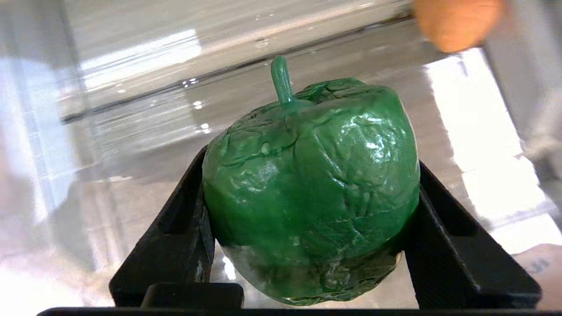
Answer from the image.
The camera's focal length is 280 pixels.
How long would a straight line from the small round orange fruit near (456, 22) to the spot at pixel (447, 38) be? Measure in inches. 0.5in
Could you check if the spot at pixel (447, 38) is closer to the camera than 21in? Yes
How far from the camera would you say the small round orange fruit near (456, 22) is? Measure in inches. 8.5in
